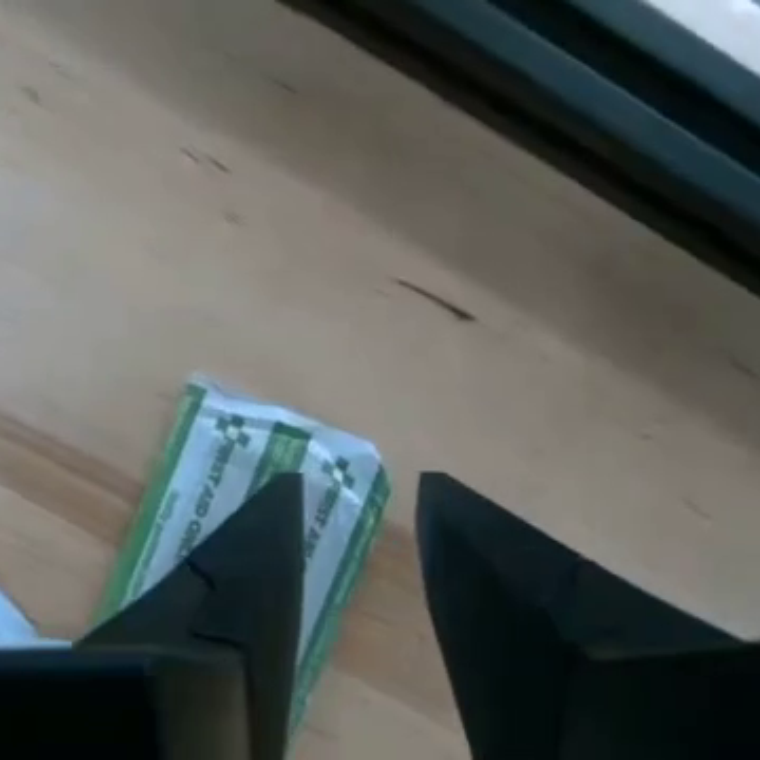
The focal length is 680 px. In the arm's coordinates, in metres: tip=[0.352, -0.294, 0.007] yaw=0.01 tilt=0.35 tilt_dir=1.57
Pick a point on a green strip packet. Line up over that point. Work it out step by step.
Green strip packet: at (237, 442)
Going straight down, the gripper lands at: (364, 487)
Gap right in the picture ≈ -0.022 m
Gap up in the picture ≈ 0.008 m
Picture right, in the arm's axes = (cos(yaw), sin(yaw)) = (cos(0.01), sin(0.01)) = (1.000, 0.010)
Picture up, in the arm's axes = (-sin(yaw), cos(yaw)) = (-0.010, 1.000)
Move = gap right × picture right + gap up × picture up = -0.022 × (1.000, 0.010) + 0.008 × (-0.010, 1.000) = (-0.022, 0.008) m
Target = tip + move = (0.352, -0.294) + (-0.022, 0.008) = (0.330, -0.286) m
Length of the move = √((-0.022)² + 0.008²) = 0.023 m
Already lined up (within 0.02 m)? 0.023 ≥ 0.02, so no
